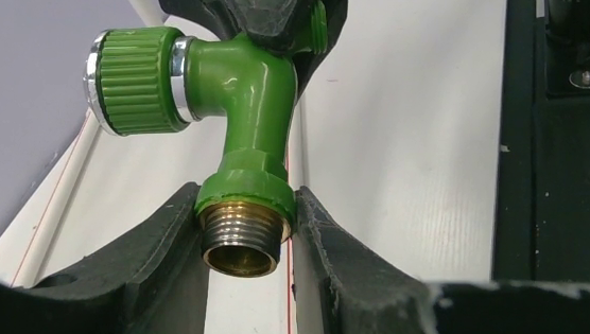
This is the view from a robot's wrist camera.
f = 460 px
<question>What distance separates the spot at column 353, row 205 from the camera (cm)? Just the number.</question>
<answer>48.3</answer>
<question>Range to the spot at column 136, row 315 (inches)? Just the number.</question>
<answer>2.6</answer>
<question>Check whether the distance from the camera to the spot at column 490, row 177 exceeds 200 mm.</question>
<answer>yep</answer>
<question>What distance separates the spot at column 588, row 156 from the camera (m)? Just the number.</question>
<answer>0.421</answer>
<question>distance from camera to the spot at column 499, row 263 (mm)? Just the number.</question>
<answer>394</answer>
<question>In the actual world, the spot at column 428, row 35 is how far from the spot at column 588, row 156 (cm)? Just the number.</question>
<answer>26.9</answer>
